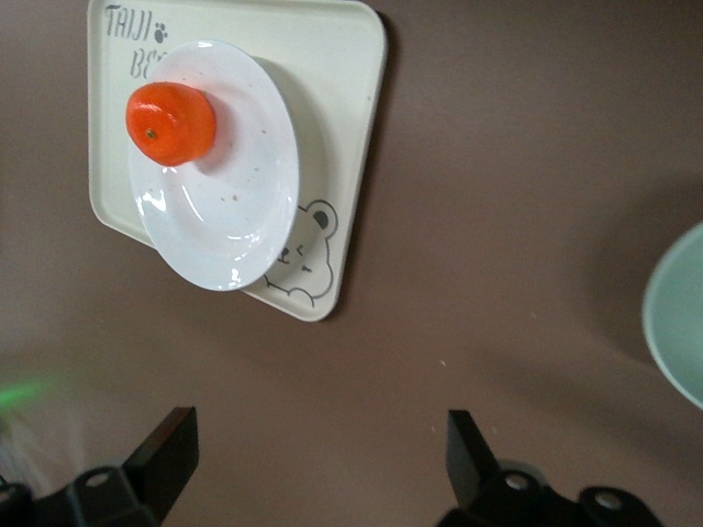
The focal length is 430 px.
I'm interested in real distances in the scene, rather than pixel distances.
[INFO] line length the spot at pixel column 646, row 63 to the spot at pixel column 311, row 219: 26.0 centimetres
[INFO] camera depth of the spot at pixel column 257, row 204: 40.5 centimetres
[INFO] the spot at pixel column 646, row 63 z distance from camera: 24.0 centimetres
